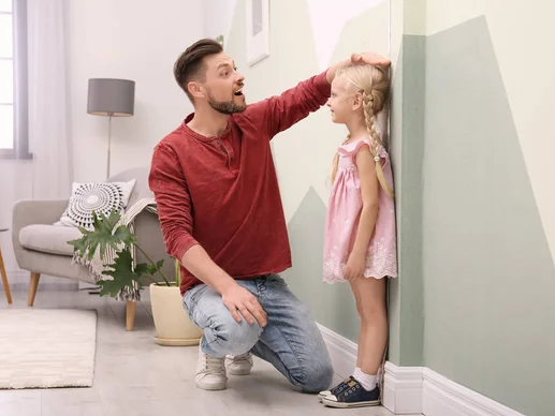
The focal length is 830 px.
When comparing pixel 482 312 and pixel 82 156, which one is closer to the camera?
pixel 482 312

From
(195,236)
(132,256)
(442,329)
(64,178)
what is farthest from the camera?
(64,178)

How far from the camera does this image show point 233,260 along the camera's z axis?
2.50 meters

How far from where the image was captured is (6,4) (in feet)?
17.6

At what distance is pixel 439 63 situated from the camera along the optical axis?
6.81 feet

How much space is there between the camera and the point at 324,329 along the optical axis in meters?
2.84

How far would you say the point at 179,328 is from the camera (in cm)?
327

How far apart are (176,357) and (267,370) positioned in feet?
1.32

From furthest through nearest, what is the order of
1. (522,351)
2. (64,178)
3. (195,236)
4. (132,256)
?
1. (64,178)
2. (132,256)
3. (195,236)
4. (522,351)

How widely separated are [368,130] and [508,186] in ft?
1.86

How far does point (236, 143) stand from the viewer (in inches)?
100.0

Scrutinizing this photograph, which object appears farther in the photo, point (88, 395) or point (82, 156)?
point (82, 156)

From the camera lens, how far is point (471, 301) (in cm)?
192

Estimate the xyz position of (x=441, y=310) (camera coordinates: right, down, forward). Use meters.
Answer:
(0.41, 0.26, 2.08)

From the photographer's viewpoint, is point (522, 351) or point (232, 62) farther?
point (232, 62)

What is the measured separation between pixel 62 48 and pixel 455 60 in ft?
12.6

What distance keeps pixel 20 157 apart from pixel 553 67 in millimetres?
4301

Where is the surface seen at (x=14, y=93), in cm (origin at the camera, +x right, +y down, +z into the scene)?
(-169, -73, 531)

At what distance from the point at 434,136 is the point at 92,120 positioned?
373 centimetres

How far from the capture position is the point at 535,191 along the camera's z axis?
1650 mm

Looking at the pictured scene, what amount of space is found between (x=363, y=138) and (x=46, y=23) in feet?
11.9

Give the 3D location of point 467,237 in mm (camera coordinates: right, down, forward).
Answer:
(438, 68, 1930)

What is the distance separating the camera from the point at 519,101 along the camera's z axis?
171 centimetres
